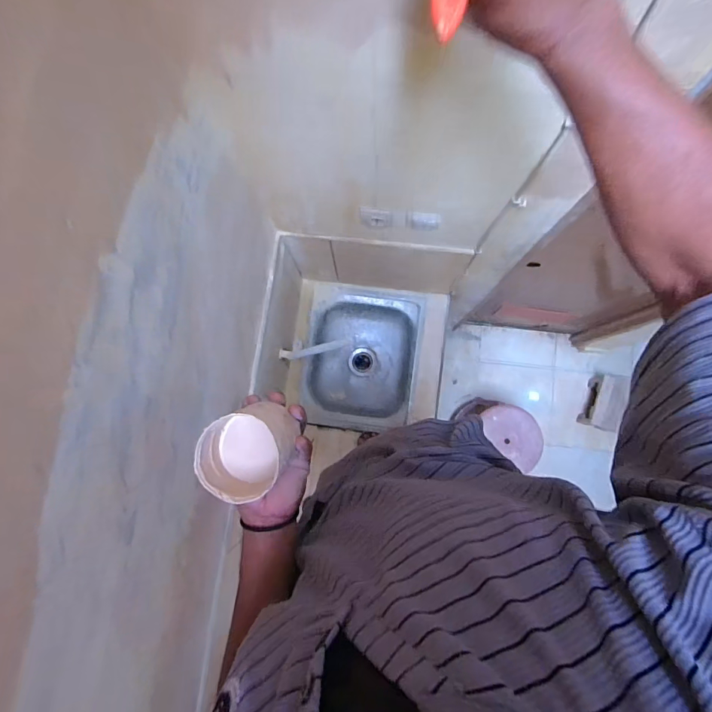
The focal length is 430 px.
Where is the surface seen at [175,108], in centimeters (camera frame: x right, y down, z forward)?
(-26.0, -35.6, 61.6)

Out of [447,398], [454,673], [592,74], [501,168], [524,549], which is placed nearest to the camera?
[454,673]

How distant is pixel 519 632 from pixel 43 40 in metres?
0.575

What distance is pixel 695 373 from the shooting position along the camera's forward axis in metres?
0.272

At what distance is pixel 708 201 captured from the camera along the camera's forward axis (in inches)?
12.27

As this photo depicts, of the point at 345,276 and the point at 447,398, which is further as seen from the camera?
the point at 447,398

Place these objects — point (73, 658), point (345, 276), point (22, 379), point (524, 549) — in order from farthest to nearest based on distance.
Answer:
point (345, 276) → point (73, 658) → point (22, 379) → point (524, 549)

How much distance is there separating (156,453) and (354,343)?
3.410 feet

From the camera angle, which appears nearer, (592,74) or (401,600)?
(401,600)

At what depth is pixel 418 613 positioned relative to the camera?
23.2cm

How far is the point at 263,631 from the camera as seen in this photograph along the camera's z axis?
0.308 metres

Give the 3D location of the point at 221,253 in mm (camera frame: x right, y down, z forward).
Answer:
(-267, -204, 849)

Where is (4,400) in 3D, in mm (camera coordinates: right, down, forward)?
(-331, 42, 403)

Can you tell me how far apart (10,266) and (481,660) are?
0.466 metres

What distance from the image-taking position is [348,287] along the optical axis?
5.042 feet

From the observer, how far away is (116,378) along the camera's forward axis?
0.557 m

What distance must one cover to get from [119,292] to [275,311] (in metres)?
0.698

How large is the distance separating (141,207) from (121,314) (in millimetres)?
146

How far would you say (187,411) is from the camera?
30.81 inches

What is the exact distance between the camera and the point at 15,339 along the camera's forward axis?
0.400 m

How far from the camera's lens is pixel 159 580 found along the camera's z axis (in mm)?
769

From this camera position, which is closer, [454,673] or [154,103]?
[454,673]

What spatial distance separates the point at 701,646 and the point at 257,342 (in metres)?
1.062
